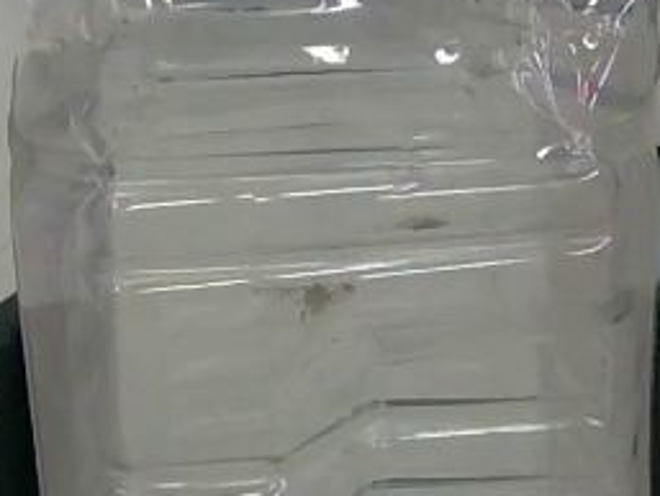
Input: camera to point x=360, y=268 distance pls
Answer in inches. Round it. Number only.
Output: 5
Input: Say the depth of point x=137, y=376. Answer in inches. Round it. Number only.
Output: 5
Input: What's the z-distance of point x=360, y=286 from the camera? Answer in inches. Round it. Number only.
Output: 5
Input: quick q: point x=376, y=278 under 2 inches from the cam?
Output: No.
